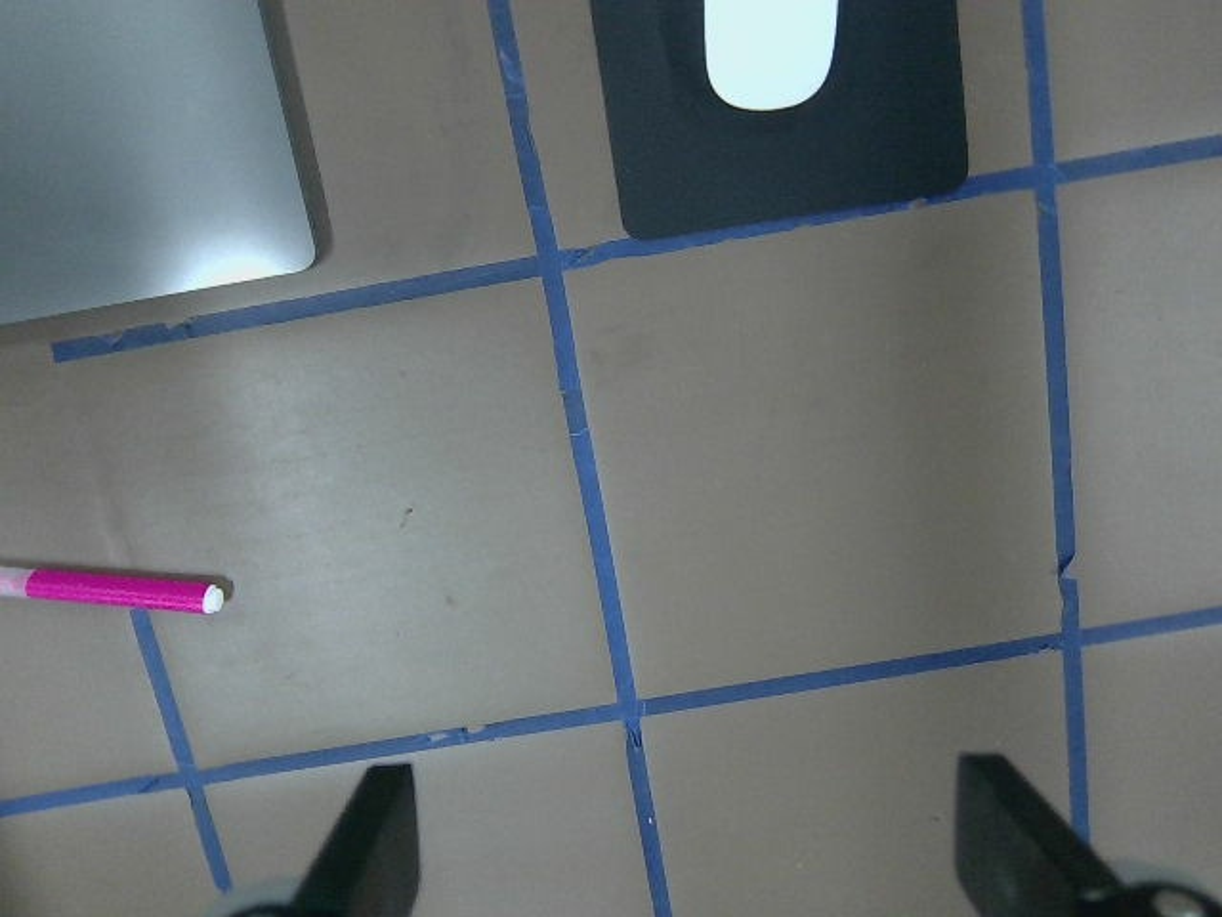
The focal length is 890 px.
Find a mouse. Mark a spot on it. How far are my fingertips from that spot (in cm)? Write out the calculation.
Where the fingertips would meet: pixel (680, 778), depth ≈ 16.0 cm
Mouse: pixel (774, 54), depth ≈ 39.5 cm
Ahead = object depth - fingertip depth = 39.5 - 16.0 = 23.5 cm
Right of the fingertips ≈ 5.9 cm
Down from the fingertips ≈ -23.7 cm
Distance = √(ahead² + right² + down²) = √(23.5² + 5.9² + (-23.7)²) = 33.9 cm
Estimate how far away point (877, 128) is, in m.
0.416
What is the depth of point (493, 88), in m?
0.412
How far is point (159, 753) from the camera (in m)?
0.487
